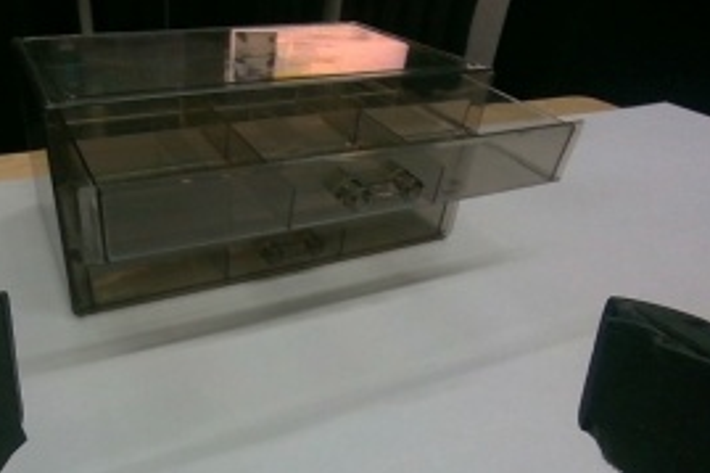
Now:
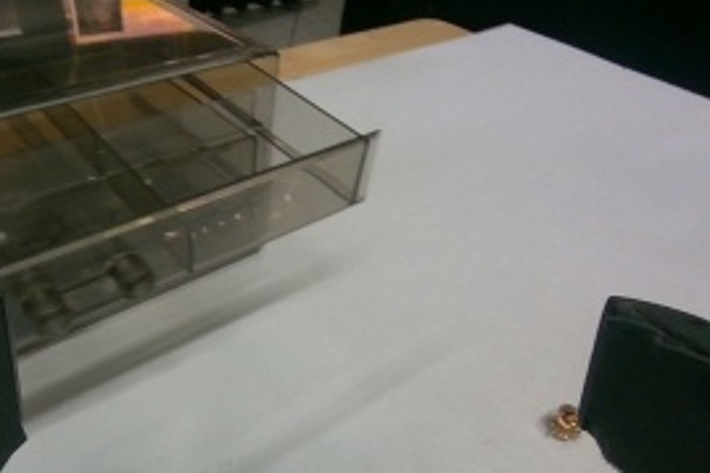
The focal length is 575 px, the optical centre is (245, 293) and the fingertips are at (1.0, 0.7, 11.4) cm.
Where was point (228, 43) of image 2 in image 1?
[447, 61]
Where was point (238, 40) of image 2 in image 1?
[457, 58]
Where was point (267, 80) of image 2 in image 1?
[479, 88]
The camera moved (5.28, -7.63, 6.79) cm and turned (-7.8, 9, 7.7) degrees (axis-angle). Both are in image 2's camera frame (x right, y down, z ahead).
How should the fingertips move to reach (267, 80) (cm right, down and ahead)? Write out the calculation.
Same point in image 1: (479, 88)
Lens distortion: small
With the camera's turn undone = (479, 88) rotated by (7.8, -9, -7.7) degrees = (356, -18)
Parallax in y = -18 - 80 = -98 px
Pixels from centre = -18 - 293 = -311 px
Depth = (focal length · move down - pixels from centre · move ahead) / parallax = (575 · (-7.63) - (-311) · 6.79) / (-98) = (-4387.25 - (-2111.69)) / (-98) = -2275.56 / (-98) = 23.2 cm
Right of the camera = (x - centre x) · depth / focal length = (267 - 245) · 23.2 / 575 = 0.9 cm
Down from the camera = (y - centre y) · depth / focal length = (80 - 293) · 23.2 / 575 = -8.6 cm
Offset = (right, down, depth) - fingertips = (0.9, -8.6, 23.2) - (1.0, 0.7, 11.4) = (-0.1, -9.3, 11.8) cm
Between the fingers? no
